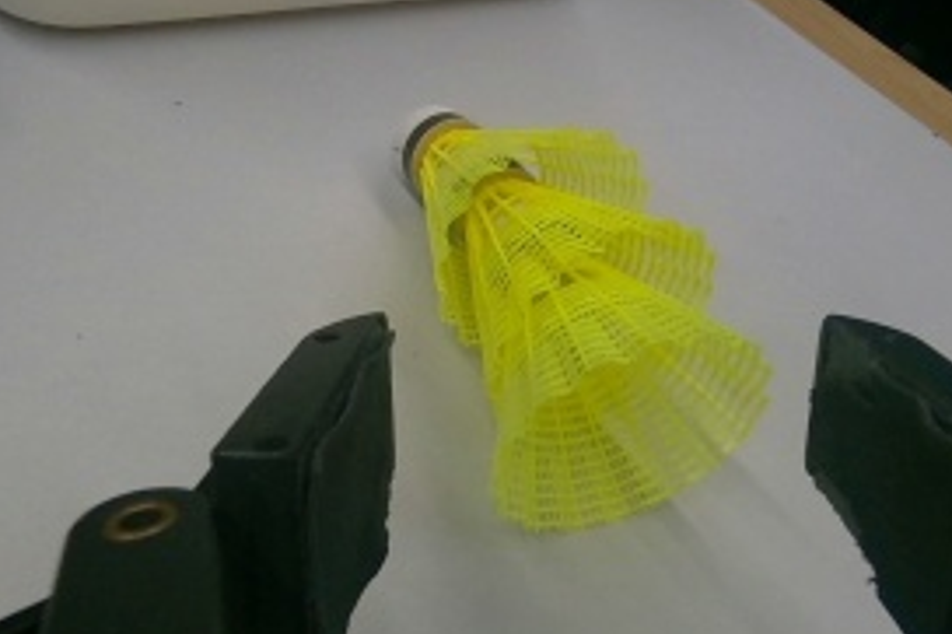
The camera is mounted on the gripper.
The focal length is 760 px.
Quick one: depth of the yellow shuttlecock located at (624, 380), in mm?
The depth is 194 mm.
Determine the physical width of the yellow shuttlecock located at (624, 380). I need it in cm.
I'd say 6.6 cm.
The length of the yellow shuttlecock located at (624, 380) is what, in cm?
I'd say 9.9 cm.
